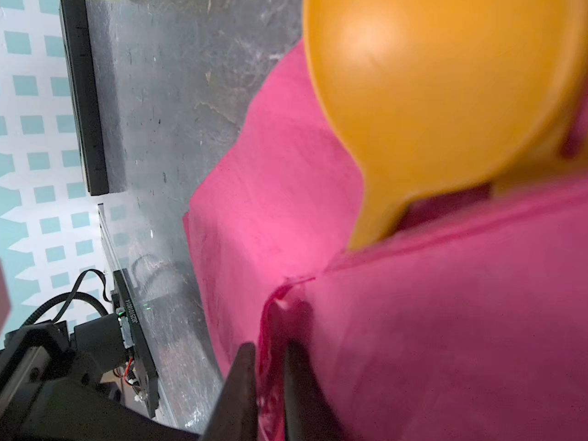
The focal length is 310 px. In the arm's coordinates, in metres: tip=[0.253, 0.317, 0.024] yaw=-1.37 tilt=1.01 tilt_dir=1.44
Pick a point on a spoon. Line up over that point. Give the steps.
Spoon: pixel (433, 45)
Spot straight below the gripper: (267, 363)
Error right in the picture: about 0.044 m
Error up in the picture: about 0.078 m
Picture right, in the arm's axes = (cos(yaw), sin(yaw)) = (cos(-1.37), sin(-1.37)) = (0.199, -0.980)
Picture up, in the arm's axes = (-sin(yaw), cos(yaw)) = (0.980, 0.199)
Move = error right * picture right + error up * picture up = 0.044 * (0.199, -0.980) + 0.078 * (0.980, 0.199) = (0.085, -0.028) m
Goal = tip + move = (0.253, 0.317) + (0.085, -0.028) = (0.338, 0.289) m
Length of the move = sqrt(0.085^2 + (-0.028)^2) = 0.089 m
Lined up before moving (within 0.02 m)? 0.089 >= 0.02, so no
